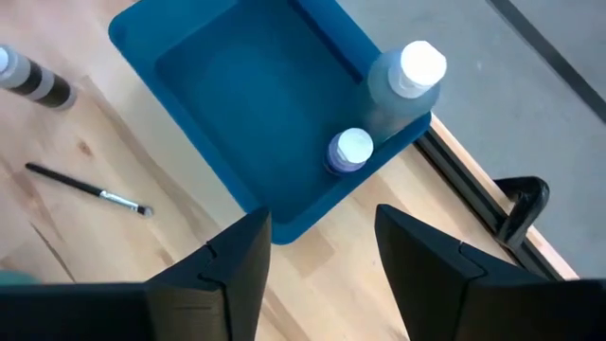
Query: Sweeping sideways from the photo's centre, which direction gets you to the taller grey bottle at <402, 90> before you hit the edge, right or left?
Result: Right.
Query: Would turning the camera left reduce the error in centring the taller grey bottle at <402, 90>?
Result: No.
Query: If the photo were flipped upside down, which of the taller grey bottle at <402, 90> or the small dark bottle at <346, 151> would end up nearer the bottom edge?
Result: The taller grey bottle.
